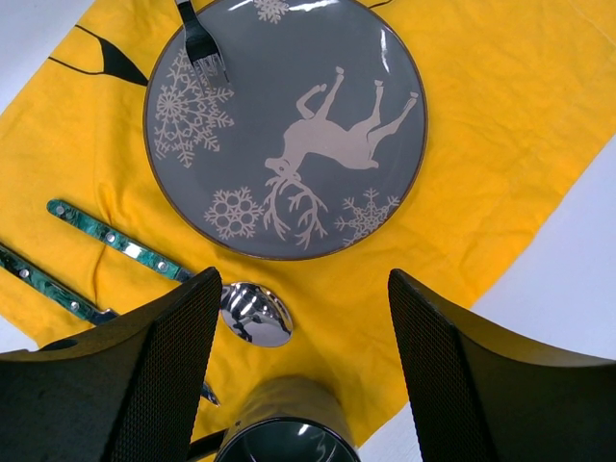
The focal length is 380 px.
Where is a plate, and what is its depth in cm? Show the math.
Location: (285, 164)
Edge pixels: (144, 129), (425, 129)
Apparent size = 425 − 144 = 281 px
True size ≈ 21.1 cm
Depth = focal length × true size ÷ apparent size = 380 × 21.1 ÷ 281 = 28.5 cm
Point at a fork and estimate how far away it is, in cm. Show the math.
Location: (202, 48)
Edge pixels: (185, 48), (213, 38)
Apparent size = √((213 − 185)² + (48 − 38)²) = 30 px
True size ≈ 2.2 cm
Depth = focal length × true size ÷ apparent size = 380 × 2.2 ÷ 30 = 27.9 cm
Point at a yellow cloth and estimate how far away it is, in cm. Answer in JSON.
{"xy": [518, 74], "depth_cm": 30.4}
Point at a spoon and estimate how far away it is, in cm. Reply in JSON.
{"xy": [253, 312], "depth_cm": 27.3}
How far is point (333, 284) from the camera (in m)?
0.293
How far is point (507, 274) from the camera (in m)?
0.297
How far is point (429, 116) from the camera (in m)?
0.294
